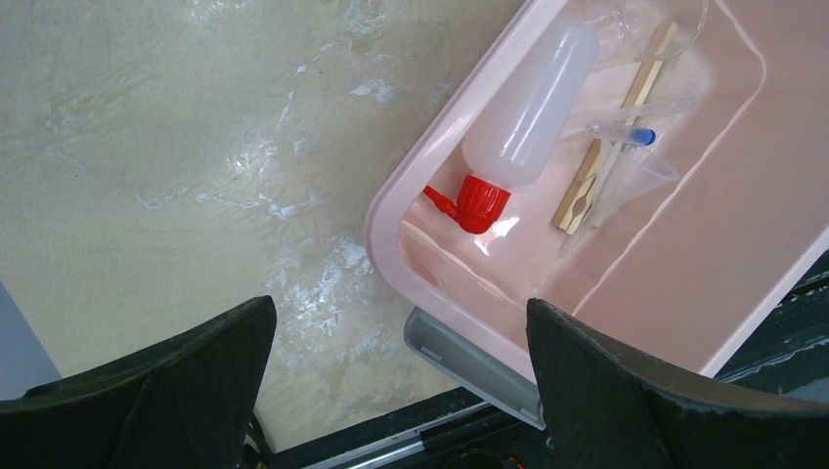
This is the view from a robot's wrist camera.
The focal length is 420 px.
[request] To put the pink tub at <675, 278> dead centre, is aiming the camera a bit more to the right the correct fix?
[reply] yes
[request] With 12 o'clock as straight ahead, which is closer to the direction of the pink tub at <675, 278> for a viewer at the camera looking where it looks: 9 o'clock or 3 o'clock?
[reply] 3 o'clock
